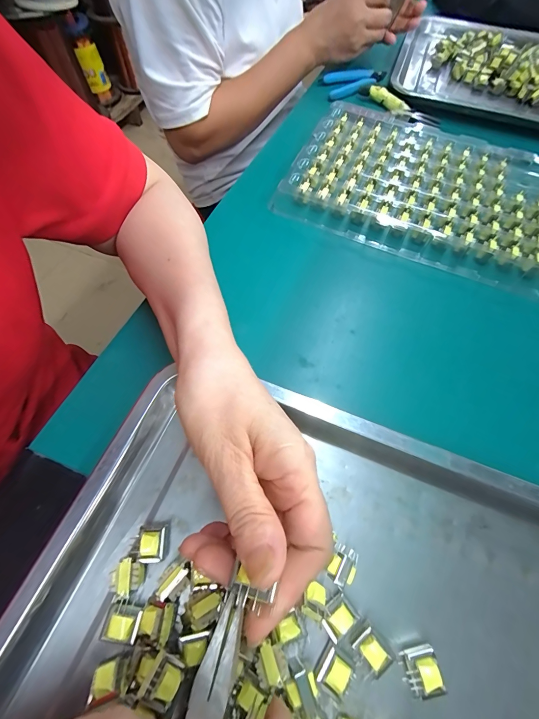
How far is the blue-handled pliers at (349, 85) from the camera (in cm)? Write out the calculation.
Edge pixels: (328, 94), (385, 74)
Actual span parallel to the image plane ≈ 9.1 cm
Apparent span = √((385 - 328)² + (94 - 74)²) = 60 px
Focal length ≈ 320 px
Depth = focal length × actual span / apparent span = 320 × 9.1 / 60 = 48.5 cm
